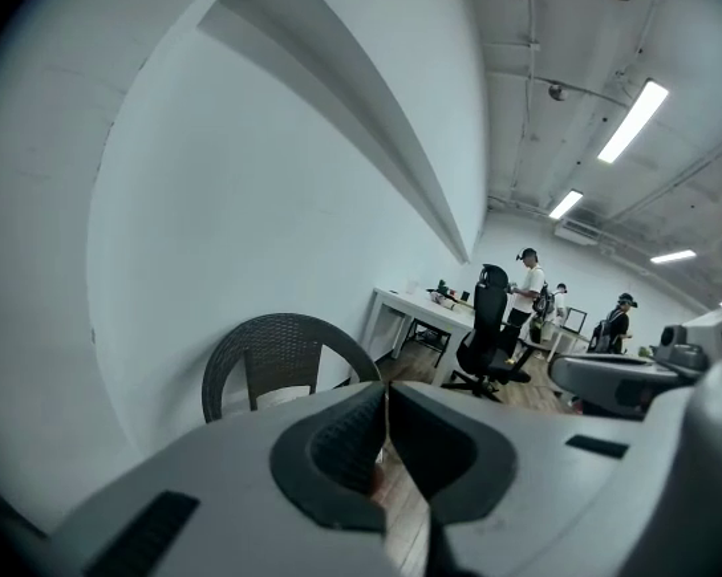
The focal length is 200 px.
[request] How much distance separates the camera from the chair at column 276, row 356, in millimetres? Roughly is fine.
[reply] 652mm
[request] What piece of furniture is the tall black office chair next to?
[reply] a white table
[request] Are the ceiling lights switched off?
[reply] No, the ceiling lights are glowing.
[request] depth from camera for pixel column 275, row 126
Answer in millimetres. Roughly is fine.
[reply] 438mm
[request] What's the additional depth of pixel column 495, row 167 compared with pixel column 250, row 187, in millimetres? Roughly is fine.
[reply] 2309mm
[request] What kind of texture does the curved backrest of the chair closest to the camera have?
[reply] a woven, wicker-like texture
